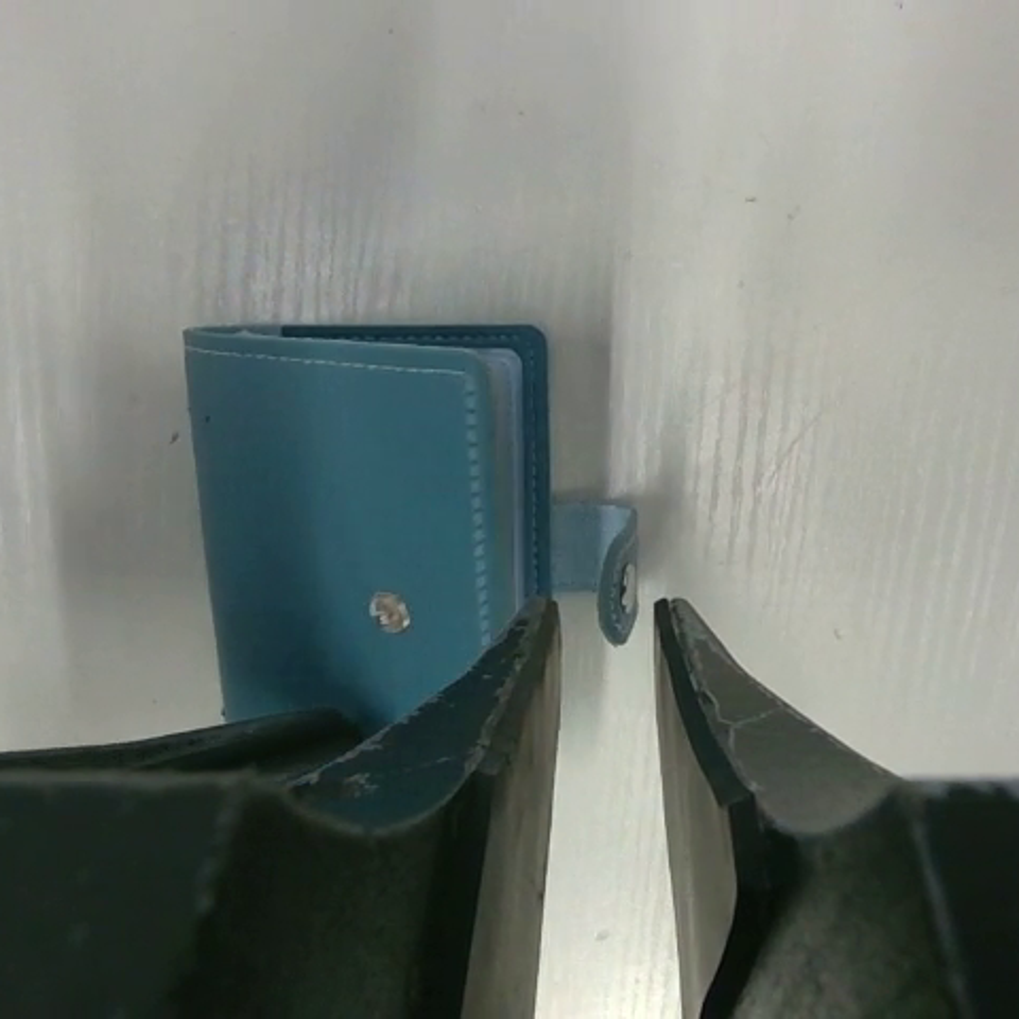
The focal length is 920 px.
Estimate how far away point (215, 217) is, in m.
0.195
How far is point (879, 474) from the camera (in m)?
0.209
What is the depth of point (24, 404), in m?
0.204
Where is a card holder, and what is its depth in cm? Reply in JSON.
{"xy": [389, 531], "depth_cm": 16.8}
